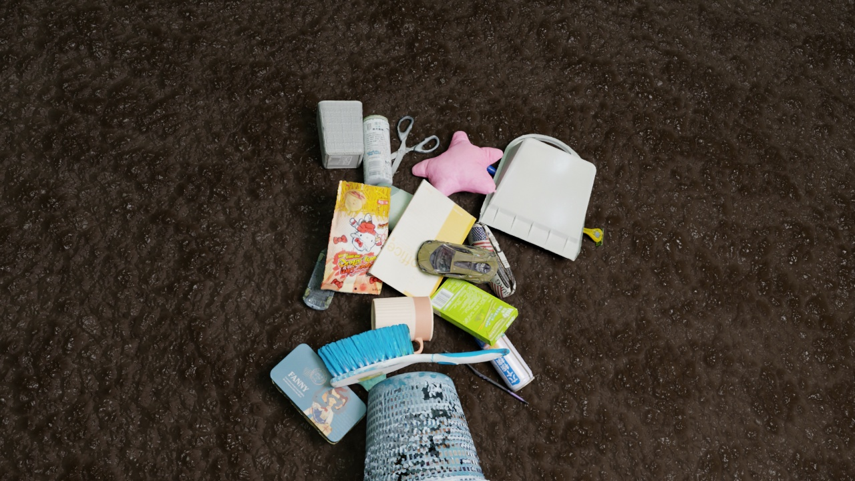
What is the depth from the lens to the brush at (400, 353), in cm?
105.1
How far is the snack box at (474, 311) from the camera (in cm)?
116.9
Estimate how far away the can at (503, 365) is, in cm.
117.0
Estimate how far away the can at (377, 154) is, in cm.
126.3
